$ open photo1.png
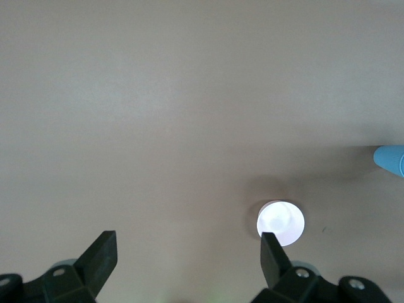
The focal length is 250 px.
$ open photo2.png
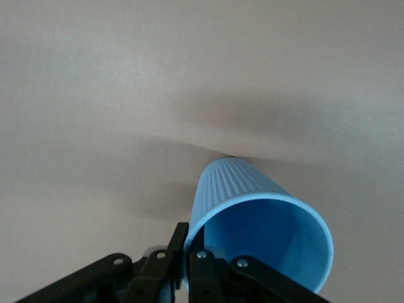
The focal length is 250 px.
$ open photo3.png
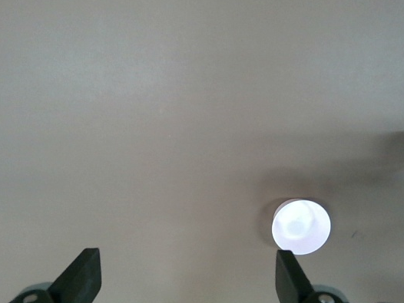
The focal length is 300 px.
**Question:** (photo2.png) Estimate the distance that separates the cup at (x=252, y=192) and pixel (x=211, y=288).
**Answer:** Close to 5.1 centimetres.

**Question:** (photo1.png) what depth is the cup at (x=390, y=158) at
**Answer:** Maybe 56.0 centimetres.

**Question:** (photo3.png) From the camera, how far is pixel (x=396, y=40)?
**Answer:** It's 57.0 centimetres away.

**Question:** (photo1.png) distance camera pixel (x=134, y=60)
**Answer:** Looks like 60.2 centimetres.

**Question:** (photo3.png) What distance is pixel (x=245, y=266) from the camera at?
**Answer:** 66.6 centimetres or so.

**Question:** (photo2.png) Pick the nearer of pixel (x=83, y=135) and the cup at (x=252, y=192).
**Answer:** The cup at (x=252, y=192) is closer to the camera.

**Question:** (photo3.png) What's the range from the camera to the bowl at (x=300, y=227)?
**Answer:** Its depth is about 63.9 centimetres.

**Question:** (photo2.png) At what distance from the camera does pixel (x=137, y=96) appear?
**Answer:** Depth: 21.7 centimetres.

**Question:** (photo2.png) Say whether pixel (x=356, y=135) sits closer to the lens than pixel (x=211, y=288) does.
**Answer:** No.

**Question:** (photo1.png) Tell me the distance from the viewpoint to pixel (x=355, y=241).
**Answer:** Somewhere near 66.0 centimetres.

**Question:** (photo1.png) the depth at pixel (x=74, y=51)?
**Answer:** Pixel (x=74, y=51) sits about 60.2 centimetres away.

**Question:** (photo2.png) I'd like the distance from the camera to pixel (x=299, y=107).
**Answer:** 21.7 centimetres from the camera.

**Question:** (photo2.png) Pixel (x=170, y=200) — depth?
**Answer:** I'd say 24.1 centimetres.

